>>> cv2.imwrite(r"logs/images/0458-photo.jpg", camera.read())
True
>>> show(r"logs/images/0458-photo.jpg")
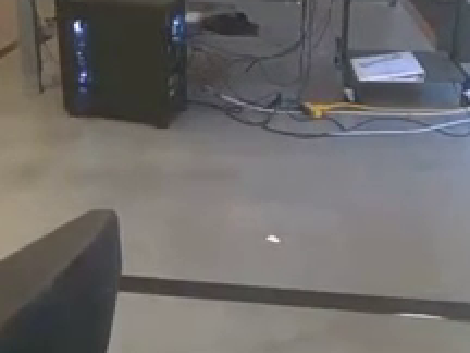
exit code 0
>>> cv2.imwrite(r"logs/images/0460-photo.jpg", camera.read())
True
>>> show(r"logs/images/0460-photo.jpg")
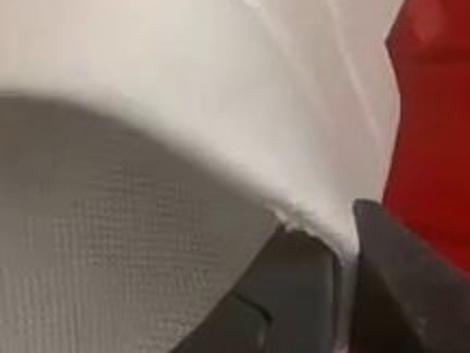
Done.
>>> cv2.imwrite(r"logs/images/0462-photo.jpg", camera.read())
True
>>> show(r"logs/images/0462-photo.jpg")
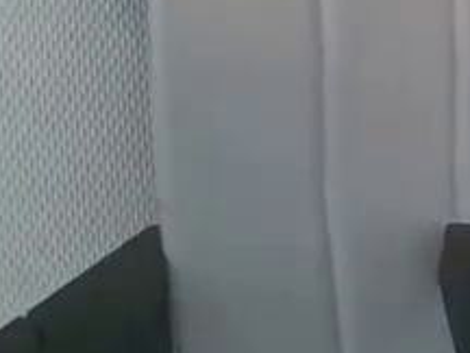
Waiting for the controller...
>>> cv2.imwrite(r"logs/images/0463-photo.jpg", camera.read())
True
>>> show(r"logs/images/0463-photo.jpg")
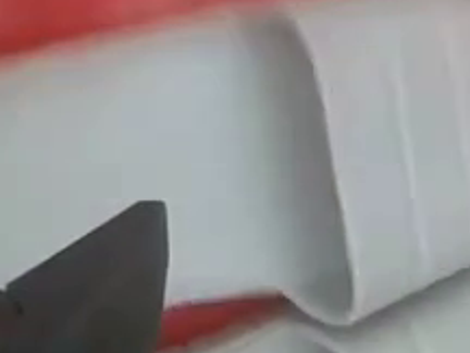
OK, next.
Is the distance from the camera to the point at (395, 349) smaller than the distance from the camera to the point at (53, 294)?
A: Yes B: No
B: No
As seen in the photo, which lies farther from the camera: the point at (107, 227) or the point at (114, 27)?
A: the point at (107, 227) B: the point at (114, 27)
B: the point at (114, 27)
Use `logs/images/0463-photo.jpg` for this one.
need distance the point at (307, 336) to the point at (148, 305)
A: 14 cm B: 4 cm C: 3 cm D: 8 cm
A: 14 cm
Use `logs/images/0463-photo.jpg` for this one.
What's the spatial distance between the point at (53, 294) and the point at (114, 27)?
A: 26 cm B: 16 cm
B: 16 cm
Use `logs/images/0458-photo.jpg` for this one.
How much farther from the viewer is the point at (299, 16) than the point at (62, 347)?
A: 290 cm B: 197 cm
A: 290 cm
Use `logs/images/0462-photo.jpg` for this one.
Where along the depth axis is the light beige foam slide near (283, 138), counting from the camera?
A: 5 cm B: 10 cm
B: 10 cm
